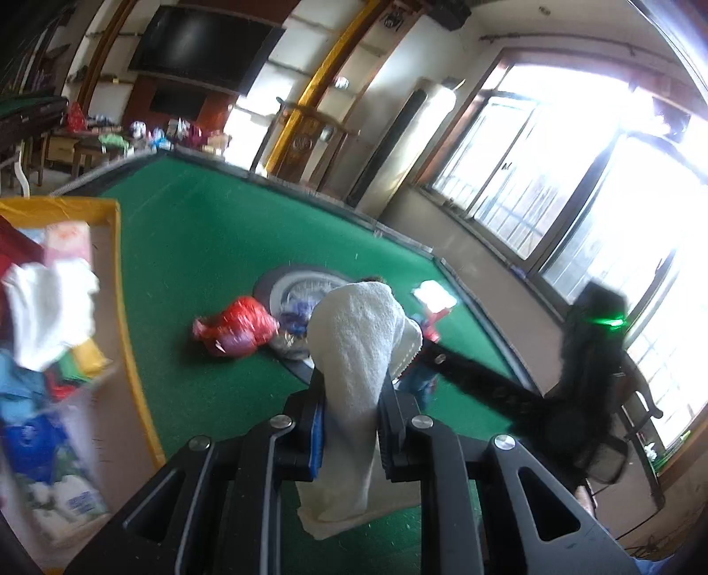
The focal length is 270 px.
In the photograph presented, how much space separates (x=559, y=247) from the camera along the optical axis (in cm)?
107.0

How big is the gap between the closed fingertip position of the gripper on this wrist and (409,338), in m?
0.033

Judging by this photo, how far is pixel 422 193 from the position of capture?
193.5cm

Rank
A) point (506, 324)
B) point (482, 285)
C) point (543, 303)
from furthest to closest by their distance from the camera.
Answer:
1. point (482, 285)
2. point (506, 324)
3. point (543, 303)

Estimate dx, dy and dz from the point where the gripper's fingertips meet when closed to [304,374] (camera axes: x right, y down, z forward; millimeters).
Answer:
(-42, 34, 108)

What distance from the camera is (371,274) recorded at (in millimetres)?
482

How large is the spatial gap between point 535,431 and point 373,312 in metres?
0.093

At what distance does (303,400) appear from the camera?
86 millimetres

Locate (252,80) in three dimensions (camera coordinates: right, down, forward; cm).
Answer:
(-75.4, -165.4, 147.5)

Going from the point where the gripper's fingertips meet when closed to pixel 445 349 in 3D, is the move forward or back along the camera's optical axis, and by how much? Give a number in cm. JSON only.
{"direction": "forward", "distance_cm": 2.8}

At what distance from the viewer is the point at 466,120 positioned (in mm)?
1717

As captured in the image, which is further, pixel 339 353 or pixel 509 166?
pixel 509 166

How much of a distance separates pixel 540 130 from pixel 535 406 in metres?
1.944

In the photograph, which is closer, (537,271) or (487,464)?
(487,464)

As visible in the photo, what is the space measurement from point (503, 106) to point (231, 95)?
2139 mm

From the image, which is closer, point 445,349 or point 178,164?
point 445,349

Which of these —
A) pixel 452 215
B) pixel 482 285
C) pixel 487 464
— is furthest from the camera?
pixel 452 215

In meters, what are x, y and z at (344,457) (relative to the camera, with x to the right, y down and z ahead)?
(-0.002, 0.055, 0.083)

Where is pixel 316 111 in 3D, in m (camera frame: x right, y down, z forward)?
(-0.167, -0.889, 1.071)

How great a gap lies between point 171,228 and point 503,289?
4.598ft

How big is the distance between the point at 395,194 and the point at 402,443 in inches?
91.01

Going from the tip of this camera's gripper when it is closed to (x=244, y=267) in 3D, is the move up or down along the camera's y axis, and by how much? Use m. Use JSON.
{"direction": "up", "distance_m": 0.072}

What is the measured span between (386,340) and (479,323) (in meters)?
0.569

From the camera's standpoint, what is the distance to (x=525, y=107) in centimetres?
127.8

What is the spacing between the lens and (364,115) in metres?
1.864

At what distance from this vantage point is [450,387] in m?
0.335

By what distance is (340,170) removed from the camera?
2148 mm
